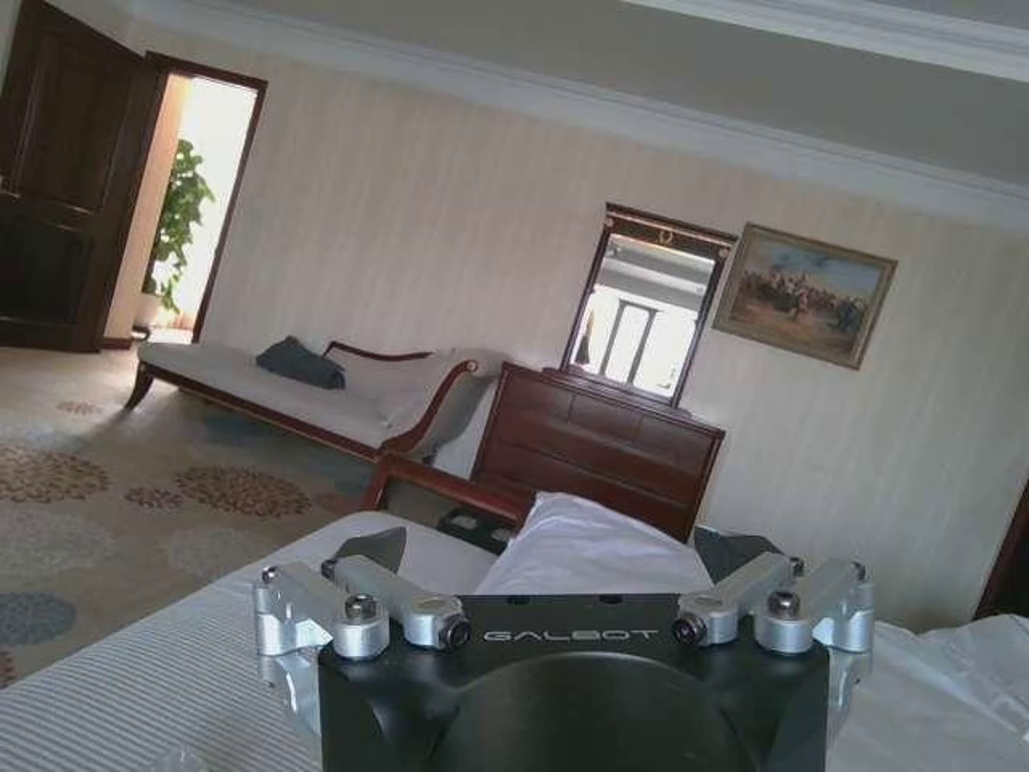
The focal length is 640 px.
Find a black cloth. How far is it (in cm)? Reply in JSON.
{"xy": [286, 357], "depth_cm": 362.1}
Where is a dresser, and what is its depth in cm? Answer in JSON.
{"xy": [566, 435], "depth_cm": 324.3}
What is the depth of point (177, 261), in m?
5.014
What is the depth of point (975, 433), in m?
3.284
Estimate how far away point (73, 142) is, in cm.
378.0
